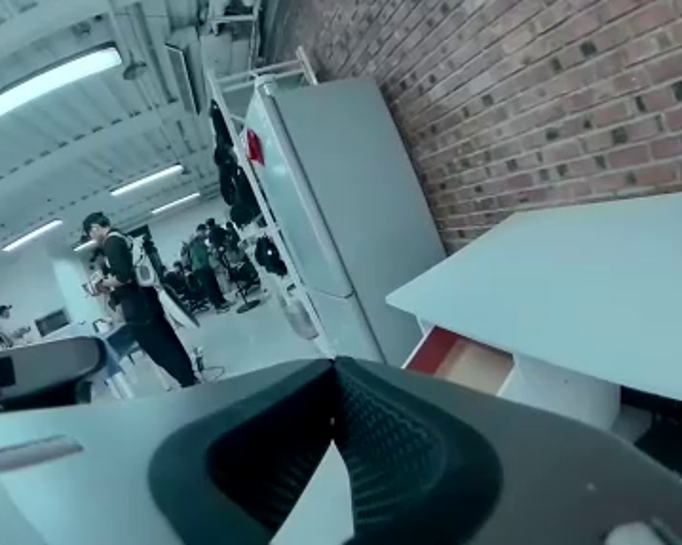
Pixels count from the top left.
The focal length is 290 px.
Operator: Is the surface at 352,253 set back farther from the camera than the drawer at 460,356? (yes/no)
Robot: Yes.
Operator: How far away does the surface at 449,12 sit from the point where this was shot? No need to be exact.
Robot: Roughly 68 centimeters.
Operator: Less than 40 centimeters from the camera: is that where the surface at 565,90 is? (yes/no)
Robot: No.
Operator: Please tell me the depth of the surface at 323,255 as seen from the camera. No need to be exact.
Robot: Roughly 105 centimeters.
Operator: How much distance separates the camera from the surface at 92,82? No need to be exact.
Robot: Roughly 169 centimeters.
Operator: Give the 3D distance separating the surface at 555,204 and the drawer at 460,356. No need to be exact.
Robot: Roughly 56 centimeters.
